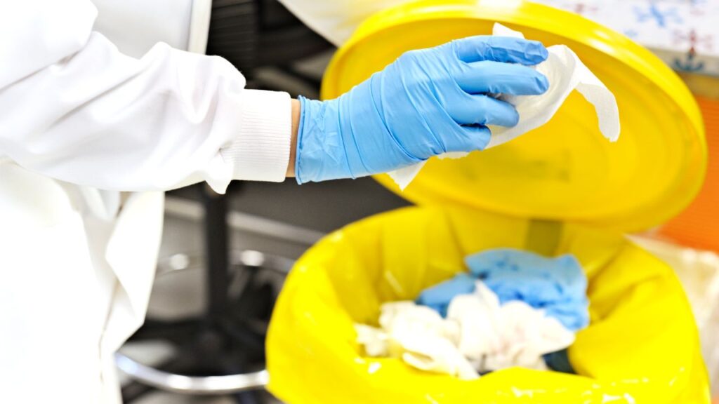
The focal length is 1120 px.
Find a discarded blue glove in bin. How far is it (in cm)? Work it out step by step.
Location: (536, 282)
Endpoints: (469, 256), (588, 304)
Apparent span = sqrt((588 - 469)**2 + (304 - 256)**2) = 128 px
Real span ~ 13.1 cm
Depth = focal length * real span / apparent span = 1120 * 13.1 / 128 = 114.6 cm
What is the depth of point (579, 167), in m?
1.132
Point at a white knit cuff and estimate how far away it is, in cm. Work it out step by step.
Location: (262, 137)
Endpoints: (253, 180), (269, 91)
Apparent span = sqrt((269 - 253)**2 + (180 - 91)**2) = 90 px
Real span ~ 7.2 cm
Depth = focal length * real span / apparent span = 1120 * 7.2 / 90 = 89.6 cm
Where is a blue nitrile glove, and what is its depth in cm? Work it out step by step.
Location: (418, 107)
Endpoints: (297, 156), (545, 55)
Apparent span = sqrt((545 - 297)**2 + (156 - 55)**2) = 268 px
Real span ~ 21.0 cm
Depth = focal length * real span / apparent span = 1120 * 21.0 / 268 = 87.8 cm
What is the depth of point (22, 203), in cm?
90.3
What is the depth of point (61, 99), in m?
0.811
